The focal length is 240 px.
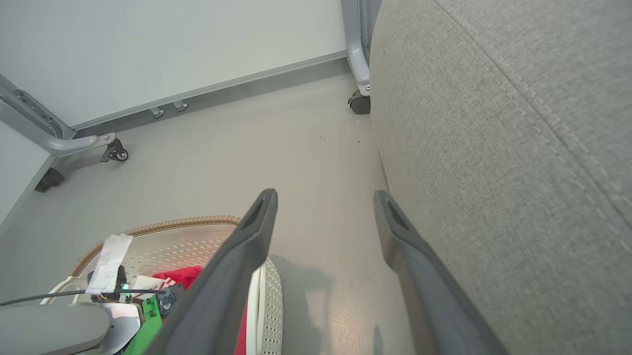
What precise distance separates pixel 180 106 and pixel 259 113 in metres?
0.305

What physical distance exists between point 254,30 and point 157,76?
314 millimetres

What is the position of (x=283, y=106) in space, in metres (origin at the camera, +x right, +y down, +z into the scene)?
(-0.097, -0.206, 0.705)

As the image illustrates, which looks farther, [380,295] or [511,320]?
[380,295]

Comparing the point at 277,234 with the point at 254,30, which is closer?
the point at 277,234

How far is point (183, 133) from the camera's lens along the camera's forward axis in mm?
737

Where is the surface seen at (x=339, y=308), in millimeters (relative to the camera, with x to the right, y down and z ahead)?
(37, 206, 373)

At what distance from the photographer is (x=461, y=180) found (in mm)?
146

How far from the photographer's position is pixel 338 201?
1.584 feet

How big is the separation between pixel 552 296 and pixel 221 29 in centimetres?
74.4

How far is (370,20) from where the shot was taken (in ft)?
1.981

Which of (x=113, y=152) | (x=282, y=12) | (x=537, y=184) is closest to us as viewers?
(x=537, y=184)

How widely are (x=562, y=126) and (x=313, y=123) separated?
556mm

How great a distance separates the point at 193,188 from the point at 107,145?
35.0 cm

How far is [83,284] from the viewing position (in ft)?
1.081

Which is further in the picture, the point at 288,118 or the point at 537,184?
the point at 288,118

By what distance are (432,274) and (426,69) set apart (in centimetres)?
17.6

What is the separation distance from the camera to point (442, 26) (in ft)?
0.606

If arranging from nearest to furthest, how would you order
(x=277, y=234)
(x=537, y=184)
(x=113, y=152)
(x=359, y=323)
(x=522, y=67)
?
1. (x=537, y=184)
2. (x=522, y=67)
3. (x=359, y=323)
4. (x=277, y=234)
5. (x=113, y=152)

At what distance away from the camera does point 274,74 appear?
0.715 meters

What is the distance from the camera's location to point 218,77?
2.294 feet

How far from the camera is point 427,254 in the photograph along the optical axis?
0.075 meters

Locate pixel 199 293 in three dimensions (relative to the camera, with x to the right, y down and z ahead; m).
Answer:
(-0.031, 0.031, 0.062)
